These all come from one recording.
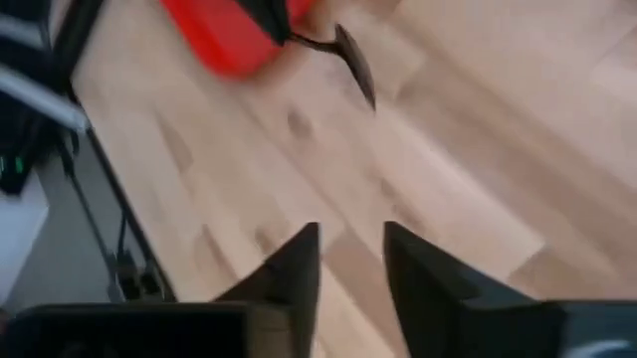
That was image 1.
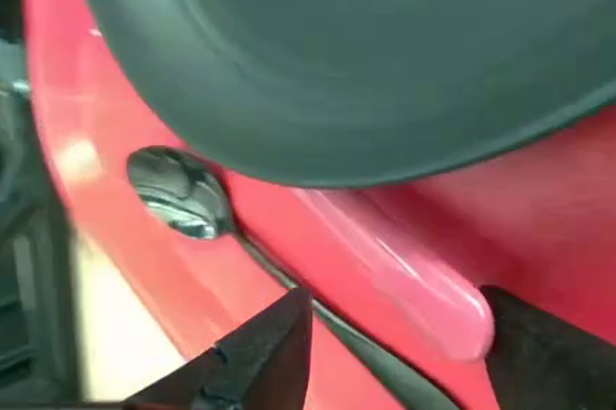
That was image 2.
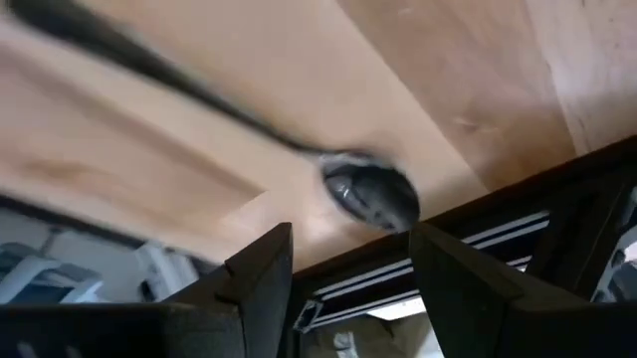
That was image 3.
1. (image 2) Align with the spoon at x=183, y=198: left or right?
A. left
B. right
A.
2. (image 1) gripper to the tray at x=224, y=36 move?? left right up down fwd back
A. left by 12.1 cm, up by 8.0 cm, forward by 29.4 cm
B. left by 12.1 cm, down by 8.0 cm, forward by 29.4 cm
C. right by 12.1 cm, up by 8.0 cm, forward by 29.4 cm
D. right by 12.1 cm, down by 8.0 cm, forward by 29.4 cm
A.
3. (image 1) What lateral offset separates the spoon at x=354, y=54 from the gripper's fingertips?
right by 1.6 cm
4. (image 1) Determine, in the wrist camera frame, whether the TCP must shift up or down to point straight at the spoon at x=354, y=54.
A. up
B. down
A.
